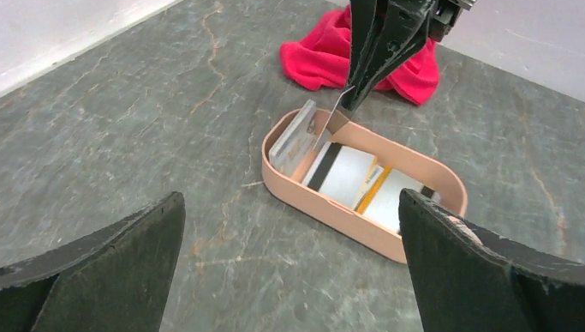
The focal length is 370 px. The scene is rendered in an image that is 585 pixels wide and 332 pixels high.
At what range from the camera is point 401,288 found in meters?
0.320

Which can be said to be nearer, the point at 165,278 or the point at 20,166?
the point at 165,278

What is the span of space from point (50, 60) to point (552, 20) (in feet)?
2.225

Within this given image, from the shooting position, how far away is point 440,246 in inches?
4.19

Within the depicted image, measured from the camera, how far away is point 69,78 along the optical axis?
441 mm

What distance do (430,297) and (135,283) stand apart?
0.286 ft

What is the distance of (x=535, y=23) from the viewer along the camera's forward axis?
1.715ft

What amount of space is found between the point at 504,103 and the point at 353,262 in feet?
1.107

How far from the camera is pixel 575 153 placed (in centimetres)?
45.0

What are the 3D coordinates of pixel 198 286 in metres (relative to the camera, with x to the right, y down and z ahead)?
(-0.076, 0.097, 0.304)

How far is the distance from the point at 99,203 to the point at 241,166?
5.33 inches

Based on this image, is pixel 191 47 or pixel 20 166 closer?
pixel 20 166

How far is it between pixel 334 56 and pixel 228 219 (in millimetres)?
243

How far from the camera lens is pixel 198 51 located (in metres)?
0.500

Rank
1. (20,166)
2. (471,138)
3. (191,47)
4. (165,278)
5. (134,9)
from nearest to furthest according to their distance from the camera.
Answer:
(165,278) < (20,166) < (471,138) < (191,47) < (134,9)

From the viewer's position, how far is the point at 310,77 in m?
0.467

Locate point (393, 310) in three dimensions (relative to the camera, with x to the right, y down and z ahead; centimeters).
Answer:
(8.3, 11.8, 30.8)

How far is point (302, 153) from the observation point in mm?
384

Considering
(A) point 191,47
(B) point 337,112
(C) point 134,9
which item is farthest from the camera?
(C) point 134,9

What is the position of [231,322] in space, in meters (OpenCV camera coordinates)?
(-0.047, 0.120, 0.290)

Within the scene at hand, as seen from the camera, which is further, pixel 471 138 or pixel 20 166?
pixel 471 138

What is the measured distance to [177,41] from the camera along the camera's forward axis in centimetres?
51.1

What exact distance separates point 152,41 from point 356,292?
1.370ft
